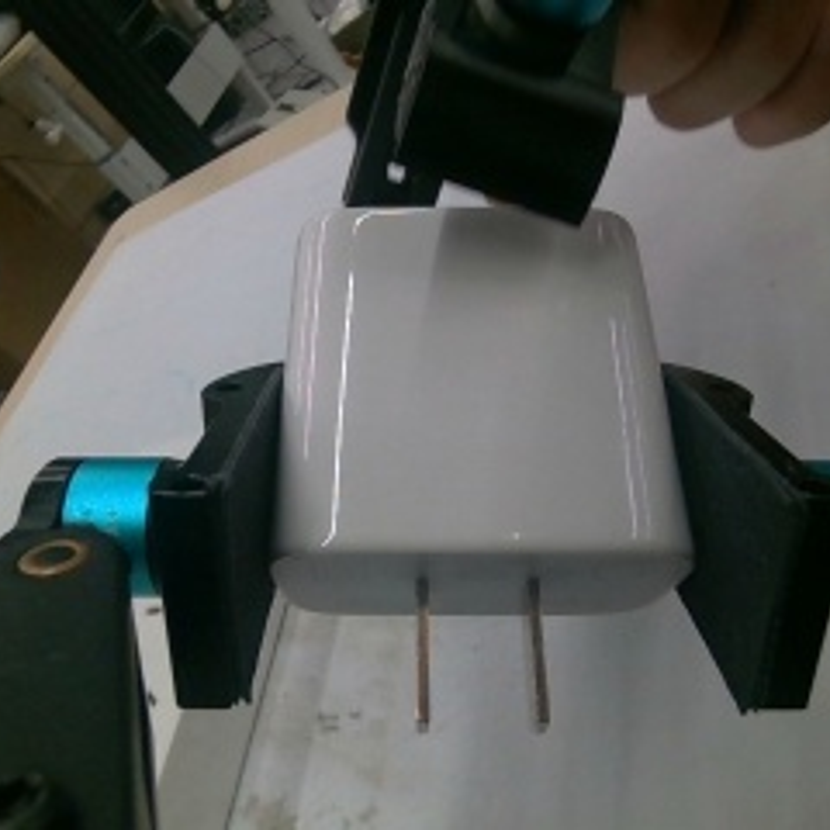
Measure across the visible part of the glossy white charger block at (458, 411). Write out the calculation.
True size: about 4.6 cm
Edges: (285, 411), (665, 411)
Apparent size = 665 - 285 = 380 px
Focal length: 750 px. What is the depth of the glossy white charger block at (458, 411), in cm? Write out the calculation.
Distance from the camera = focal length * true size / apparent size = 750 * 4.6 / 380 = 9.1 cm
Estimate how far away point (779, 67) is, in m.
0.157
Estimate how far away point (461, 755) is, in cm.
19.2
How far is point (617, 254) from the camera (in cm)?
10.4
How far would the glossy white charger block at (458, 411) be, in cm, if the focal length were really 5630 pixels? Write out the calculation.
Distance from the camera = focal length * true size / apparent size = 5630 * 4.6 / 380 = 68.2 cm
